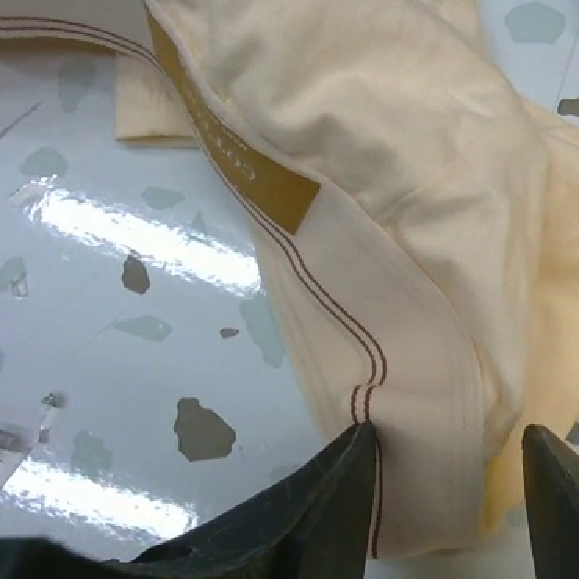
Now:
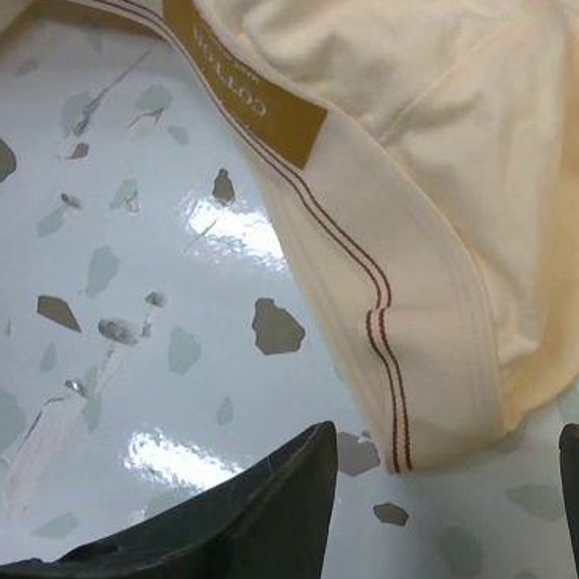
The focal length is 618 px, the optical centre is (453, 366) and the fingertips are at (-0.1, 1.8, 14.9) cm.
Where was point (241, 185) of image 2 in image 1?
[160, 271]
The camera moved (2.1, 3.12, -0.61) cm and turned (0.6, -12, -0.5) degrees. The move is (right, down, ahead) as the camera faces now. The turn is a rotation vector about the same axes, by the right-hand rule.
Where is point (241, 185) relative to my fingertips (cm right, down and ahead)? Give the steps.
In image 1: (160, 271)
Lens distortion: small
Corrected for the turn = (160, 271) rotated by (-0.6, 12, 0.5) degrees = (307, 282)
Disparity in y = 282 - 185 = 97 px
Pixels from centre = 282 - 366 = -84 px
Depth = (focal length * move down - pixels from centre * move ahead) / disparity = (618 * 3.12 - (-84) * (-0.61)) / 97 = (1928.16 - 51.24) / 97 = 1876.92 / 97 = 19.3 cm
Right of the camera = (x - centre x) * depth / focal length = (241 - 453) * 19.3 / 618 = -6.6 cm
Down from the camera = (y - centre y) * depth / focal length = (185 - 366) * 19.3 / 618 = -5.7 cm
Offset = (right, down, depth) - fingertips = (-6.6, -5.7, 19.3) - (-0.1, 1.8, 14.9) = (-6.5, -7.5, 4.4) cm
If I closed now, would that point be between the fingertips? no
